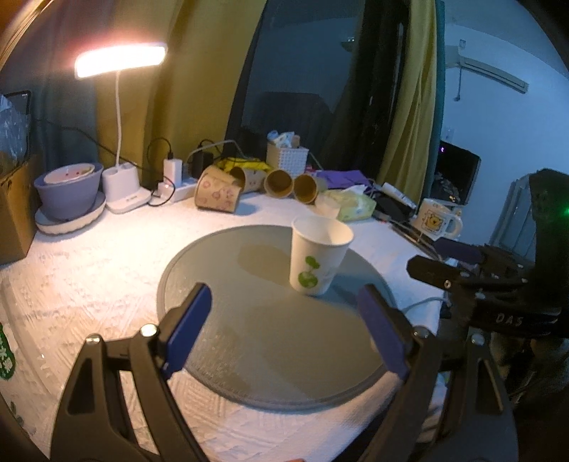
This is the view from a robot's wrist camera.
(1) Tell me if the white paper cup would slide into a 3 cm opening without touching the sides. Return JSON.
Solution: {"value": false}
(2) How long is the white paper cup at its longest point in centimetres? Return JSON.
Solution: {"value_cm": 9.9}
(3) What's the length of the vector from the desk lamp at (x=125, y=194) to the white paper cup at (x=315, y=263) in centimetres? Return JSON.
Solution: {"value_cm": 41.8}
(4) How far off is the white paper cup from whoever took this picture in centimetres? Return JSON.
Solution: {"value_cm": 23.2}
